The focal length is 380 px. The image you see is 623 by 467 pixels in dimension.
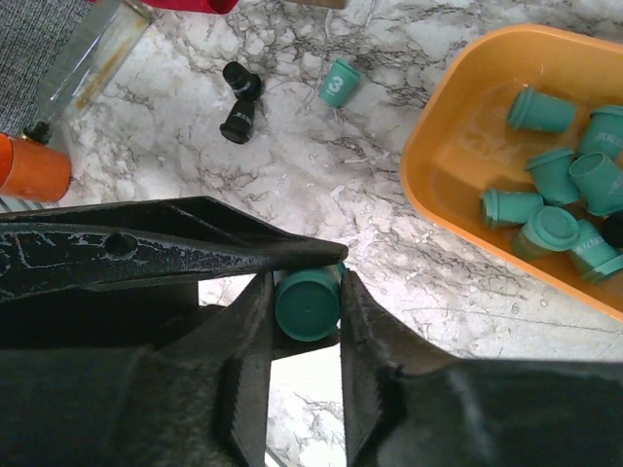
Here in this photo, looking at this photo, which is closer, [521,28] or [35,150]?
[521,28]

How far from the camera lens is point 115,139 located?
1.804ft

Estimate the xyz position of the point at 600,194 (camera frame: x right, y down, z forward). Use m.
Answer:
(0.203, -0.029, 0.267)

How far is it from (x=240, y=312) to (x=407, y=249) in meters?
0.283

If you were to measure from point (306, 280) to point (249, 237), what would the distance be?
3.8cm

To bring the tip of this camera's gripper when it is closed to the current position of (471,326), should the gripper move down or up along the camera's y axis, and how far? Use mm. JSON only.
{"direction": "down", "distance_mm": 61}

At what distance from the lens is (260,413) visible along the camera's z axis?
9.7cm

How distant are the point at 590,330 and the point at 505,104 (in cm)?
20.0

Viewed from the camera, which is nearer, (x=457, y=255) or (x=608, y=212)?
(x=608, y=212)

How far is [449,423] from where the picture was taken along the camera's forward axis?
36mm

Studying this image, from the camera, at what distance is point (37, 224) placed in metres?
0.109

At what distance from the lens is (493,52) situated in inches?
11.92

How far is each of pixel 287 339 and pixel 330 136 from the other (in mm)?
306

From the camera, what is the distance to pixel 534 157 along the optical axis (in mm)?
299

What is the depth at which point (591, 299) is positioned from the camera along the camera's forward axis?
0.798 ft

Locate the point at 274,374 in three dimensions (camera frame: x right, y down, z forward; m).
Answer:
(-0.042, 0.146, 0.402)

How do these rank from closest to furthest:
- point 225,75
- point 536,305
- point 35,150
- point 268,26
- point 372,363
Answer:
point 372,363 → point 536,305 → point 225,75 → point 268,26 → point 35,150

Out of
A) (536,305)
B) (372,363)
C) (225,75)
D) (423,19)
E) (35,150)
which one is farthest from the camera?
(35,150)

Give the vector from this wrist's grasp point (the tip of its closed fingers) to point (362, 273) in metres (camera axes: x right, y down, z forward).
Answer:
(0.054, 0.020, 0.227)

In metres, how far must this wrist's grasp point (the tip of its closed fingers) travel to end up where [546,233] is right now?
0.215

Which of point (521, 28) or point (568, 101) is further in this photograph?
point (568, 101)

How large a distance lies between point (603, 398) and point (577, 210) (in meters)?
0.334

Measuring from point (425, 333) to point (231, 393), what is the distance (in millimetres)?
310

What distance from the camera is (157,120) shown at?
1.702 feet

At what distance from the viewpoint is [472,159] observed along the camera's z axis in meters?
0.344

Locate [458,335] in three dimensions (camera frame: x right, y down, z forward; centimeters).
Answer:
(12.7, 8.7, 33.5)

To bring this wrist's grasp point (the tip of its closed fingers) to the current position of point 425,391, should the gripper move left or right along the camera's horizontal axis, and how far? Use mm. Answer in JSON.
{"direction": "right", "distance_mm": 18}
